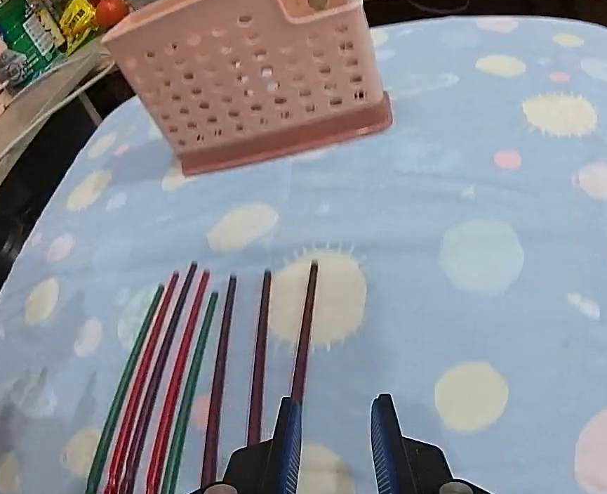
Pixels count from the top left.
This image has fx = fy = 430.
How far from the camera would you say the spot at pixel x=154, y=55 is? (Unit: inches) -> around 11.2 inches
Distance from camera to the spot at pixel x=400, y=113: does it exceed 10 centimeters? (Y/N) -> Y
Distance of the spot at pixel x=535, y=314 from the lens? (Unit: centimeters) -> around 19.5 centimeters
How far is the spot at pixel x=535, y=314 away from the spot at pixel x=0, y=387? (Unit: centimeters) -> around 39.9 centimeters
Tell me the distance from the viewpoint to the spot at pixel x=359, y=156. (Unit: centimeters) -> around 31.2 centimeters
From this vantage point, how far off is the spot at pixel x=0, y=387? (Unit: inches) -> around 11.5 inches
